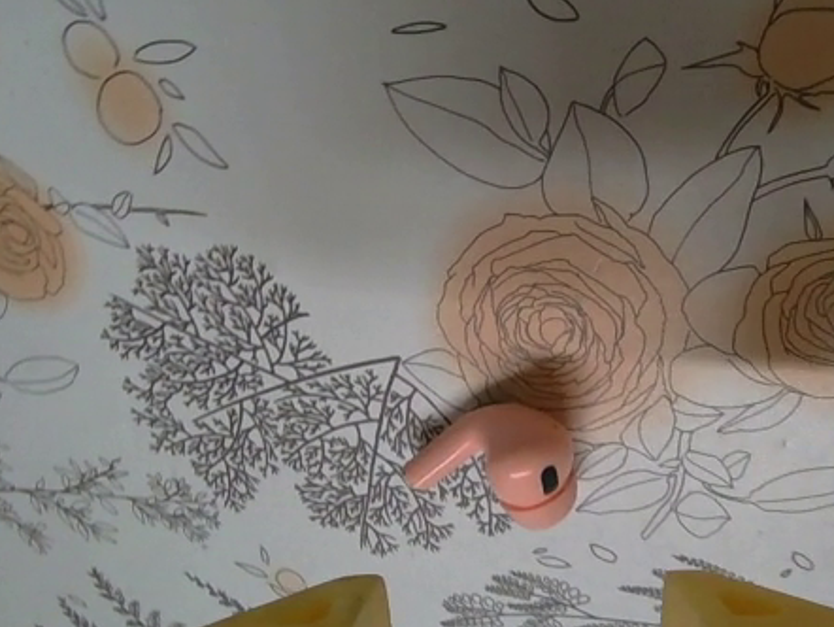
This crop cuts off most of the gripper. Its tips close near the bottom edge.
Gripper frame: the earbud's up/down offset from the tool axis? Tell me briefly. Go 0.005 m up.
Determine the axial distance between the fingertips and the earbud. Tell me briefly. Around 0.028 m to go.
